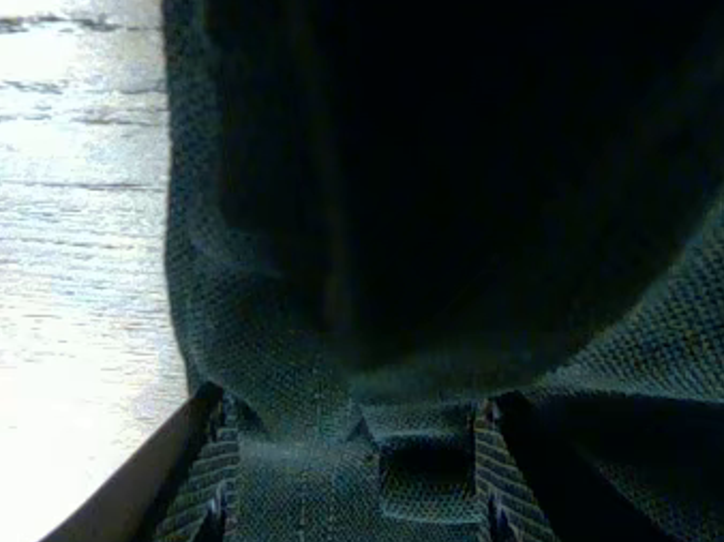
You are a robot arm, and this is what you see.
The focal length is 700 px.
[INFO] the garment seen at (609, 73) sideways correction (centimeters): right by 2
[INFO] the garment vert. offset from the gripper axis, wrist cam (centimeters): up by 6
